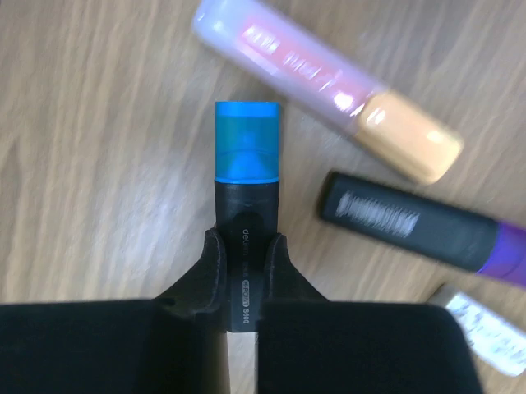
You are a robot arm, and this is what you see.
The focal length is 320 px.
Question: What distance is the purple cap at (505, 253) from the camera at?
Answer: 13.4 cm.

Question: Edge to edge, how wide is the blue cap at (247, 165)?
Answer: 2.5 cm.

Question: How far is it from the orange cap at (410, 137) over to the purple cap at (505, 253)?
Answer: 6.6 cm.

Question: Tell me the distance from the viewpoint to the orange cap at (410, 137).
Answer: 12.2 cm.

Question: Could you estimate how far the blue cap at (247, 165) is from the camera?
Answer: 12.4 cm.

